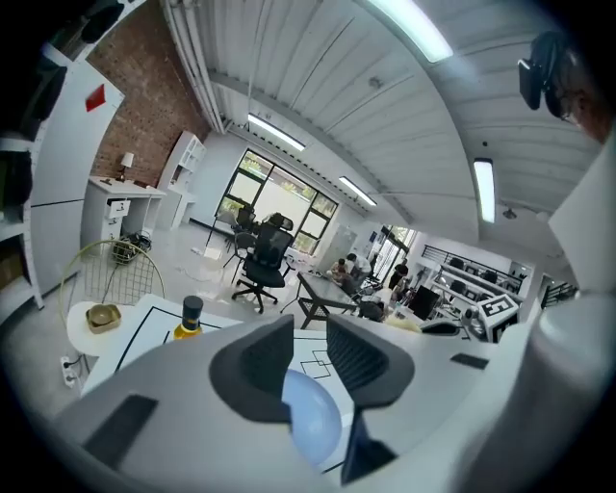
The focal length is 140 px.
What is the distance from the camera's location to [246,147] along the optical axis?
3.471 m

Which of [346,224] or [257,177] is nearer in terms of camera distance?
[257,177]

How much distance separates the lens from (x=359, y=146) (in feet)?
7.248

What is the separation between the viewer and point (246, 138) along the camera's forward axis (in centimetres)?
322.6

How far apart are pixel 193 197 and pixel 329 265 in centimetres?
442.7

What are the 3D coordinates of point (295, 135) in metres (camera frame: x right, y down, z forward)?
(-0.308, -2.434, 2.739)

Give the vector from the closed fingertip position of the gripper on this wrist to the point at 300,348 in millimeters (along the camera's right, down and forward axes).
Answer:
(-39, 331, 367)

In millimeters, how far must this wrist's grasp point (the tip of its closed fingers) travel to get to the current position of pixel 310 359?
484

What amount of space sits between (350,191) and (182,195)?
4.464 m

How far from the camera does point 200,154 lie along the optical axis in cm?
264.9

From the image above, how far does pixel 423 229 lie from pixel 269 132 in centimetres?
478.4

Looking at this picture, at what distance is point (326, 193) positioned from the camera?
15.720 feet

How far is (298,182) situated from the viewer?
4495 mm

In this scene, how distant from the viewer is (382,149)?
1976 mm

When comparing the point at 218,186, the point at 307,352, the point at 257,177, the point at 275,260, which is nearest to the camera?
the point at 307,352

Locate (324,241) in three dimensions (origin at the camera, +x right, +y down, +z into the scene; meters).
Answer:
(0.548, -0.151, 4.977)

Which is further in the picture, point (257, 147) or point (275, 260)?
point (257, 147)

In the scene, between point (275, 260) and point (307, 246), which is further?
point (307, 246)

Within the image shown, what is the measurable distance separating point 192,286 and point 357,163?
3.464m

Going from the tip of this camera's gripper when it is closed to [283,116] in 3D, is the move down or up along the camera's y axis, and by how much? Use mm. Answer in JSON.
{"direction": "up", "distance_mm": 2196}

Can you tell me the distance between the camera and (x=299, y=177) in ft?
14.384

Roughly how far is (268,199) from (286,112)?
8.818ft

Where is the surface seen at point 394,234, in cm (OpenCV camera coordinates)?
(305.2, -39.9, 476.2)

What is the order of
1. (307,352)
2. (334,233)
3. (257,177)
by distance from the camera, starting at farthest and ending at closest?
(334,233)
(257,177)
(307,352)

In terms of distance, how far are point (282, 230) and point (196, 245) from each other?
5.913 ft

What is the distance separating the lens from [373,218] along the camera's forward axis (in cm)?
477.0

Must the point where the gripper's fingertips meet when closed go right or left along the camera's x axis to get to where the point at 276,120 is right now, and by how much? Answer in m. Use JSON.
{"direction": "left", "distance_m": 0.668}
